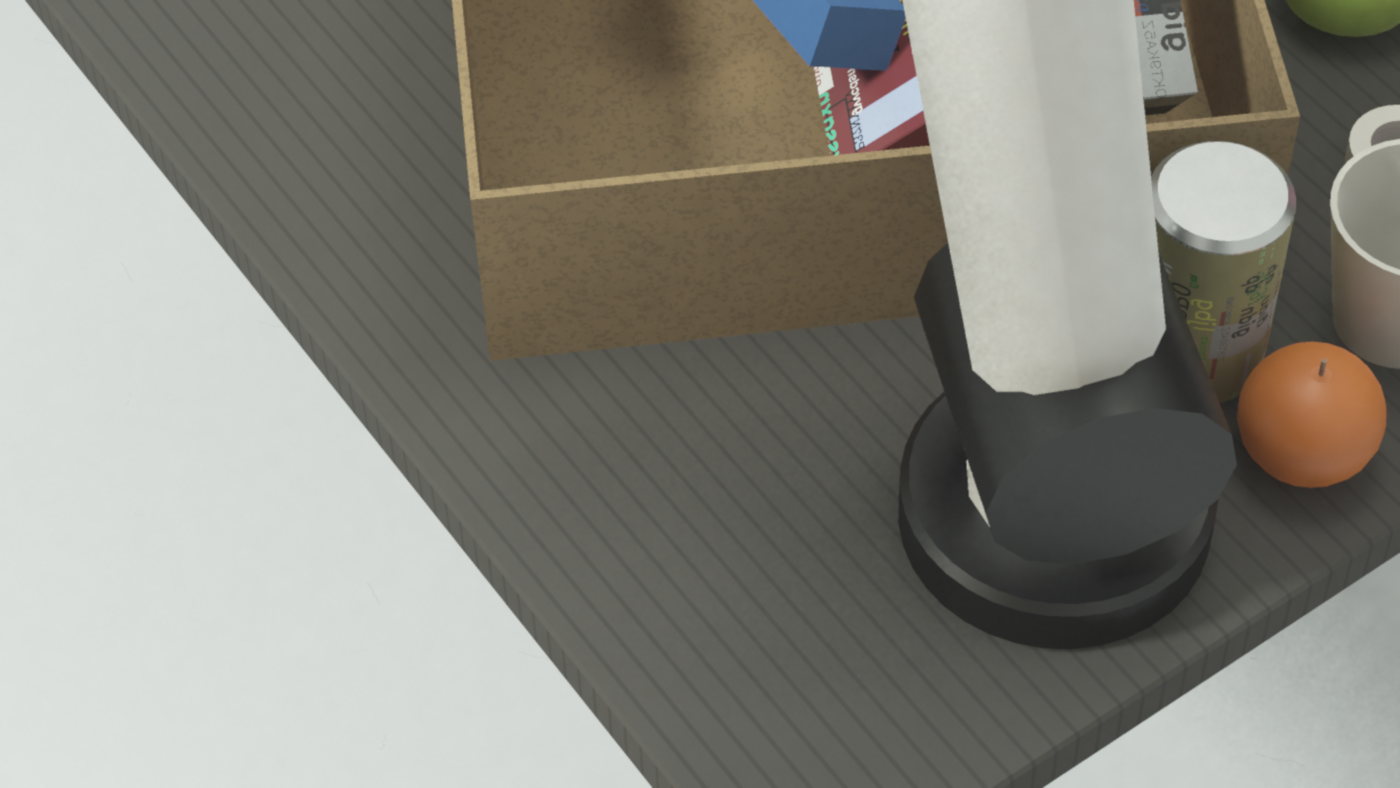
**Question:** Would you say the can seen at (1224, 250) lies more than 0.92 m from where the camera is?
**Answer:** Yep

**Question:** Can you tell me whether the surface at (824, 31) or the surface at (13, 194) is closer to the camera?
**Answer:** The surface at (824, 31) is closest.

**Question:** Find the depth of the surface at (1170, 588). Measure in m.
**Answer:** Roughly 1.37 m.

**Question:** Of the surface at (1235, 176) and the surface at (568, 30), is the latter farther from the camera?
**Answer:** Yep

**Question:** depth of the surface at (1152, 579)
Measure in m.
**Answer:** 1.37 m from the camera.

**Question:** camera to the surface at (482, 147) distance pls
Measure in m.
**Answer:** 1.57 m.

